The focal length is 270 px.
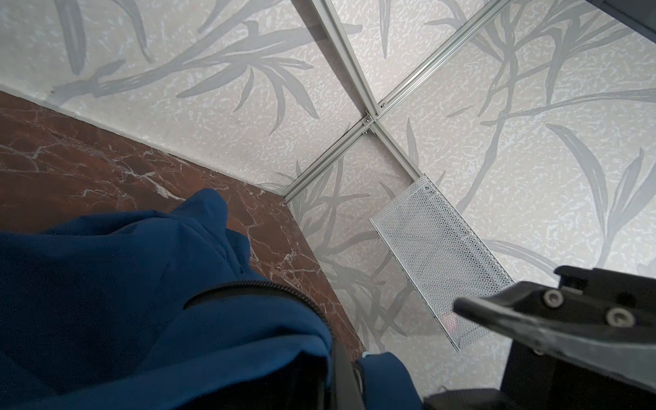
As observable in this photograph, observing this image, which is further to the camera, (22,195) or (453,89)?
(453,89)

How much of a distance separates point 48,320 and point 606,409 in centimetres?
31.6

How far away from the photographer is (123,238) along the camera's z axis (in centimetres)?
22.0

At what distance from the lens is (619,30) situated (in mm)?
642

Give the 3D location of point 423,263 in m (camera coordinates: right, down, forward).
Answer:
(0.254, 0.144, 0.711)

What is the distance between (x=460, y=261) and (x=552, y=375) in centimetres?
62.2

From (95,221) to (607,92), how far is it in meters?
0.995

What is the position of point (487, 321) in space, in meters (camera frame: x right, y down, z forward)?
(0.048, 0.033, 0.081)

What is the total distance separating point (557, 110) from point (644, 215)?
279 mm

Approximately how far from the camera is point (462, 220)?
68.0 cm

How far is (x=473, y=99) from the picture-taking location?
29.66 inches

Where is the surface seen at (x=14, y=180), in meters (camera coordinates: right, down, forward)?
(-0.322, -0.023, 0.275)

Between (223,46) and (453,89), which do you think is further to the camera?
(453,89)

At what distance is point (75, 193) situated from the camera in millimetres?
317

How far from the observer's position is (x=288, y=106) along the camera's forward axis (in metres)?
0.651

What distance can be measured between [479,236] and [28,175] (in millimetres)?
831

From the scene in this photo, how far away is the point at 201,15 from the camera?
1.365 ft

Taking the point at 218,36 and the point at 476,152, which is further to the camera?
the point at 476,152

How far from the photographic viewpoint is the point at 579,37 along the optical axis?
2.210 feet

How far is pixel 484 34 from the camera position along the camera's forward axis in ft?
2.518

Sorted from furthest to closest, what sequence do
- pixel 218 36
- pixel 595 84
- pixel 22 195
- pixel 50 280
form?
1. pixel 595 84
2. pixel 218 36
3. pixel 22 195
4. pixel 50 280

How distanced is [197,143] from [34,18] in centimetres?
28.2

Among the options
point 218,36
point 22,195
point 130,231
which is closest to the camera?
point 130,231
